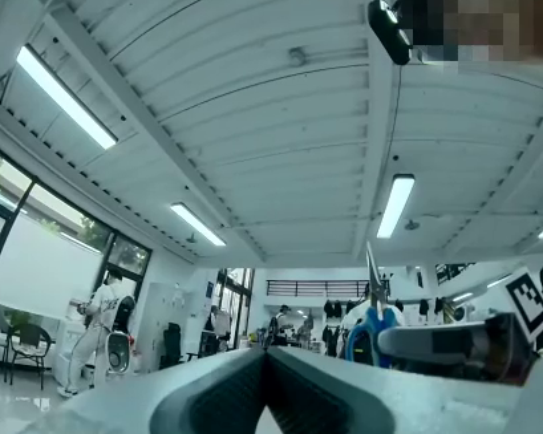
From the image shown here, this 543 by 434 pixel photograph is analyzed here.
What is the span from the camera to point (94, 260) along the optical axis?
2664 millimetres

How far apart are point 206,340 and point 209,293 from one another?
47.70 inches

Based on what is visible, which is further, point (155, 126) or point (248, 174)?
point (248, 174)

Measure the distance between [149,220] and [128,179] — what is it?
1.221 meters

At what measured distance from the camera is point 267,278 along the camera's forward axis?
5.170 m

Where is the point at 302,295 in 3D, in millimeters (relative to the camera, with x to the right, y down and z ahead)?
(790, 1961, 4761)

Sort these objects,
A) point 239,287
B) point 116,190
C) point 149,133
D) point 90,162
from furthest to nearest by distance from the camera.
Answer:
point 239,287 > point 116,190 > point 90,162 > point 149,133

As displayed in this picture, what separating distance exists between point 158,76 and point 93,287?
10.942 ft

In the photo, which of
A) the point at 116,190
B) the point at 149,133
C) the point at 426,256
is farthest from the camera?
the point at 426,256

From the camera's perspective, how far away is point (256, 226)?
313.7 centimetres

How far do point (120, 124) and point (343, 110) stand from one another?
2.125m

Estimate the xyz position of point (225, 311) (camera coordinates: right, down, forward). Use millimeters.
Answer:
(-1151, 2339, 4528)

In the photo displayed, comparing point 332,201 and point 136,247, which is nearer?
point 332,201

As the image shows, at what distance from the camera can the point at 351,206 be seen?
102.71 inches

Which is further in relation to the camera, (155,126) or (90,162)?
(90,162)

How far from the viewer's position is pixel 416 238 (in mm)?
3114

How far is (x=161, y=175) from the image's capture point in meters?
2.372

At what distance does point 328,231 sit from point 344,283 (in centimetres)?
219.2

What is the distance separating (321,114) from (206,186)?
5.092 feet

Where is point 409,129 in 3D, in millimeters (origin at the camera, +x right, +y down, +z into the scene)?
(1223, -807, 1565)

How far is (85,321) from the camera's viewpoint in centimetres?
180.3

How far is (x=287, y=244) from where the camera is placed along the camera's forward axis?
3.792 m

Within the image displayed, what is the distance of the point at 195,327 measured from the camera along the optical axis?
376.8 centimetres
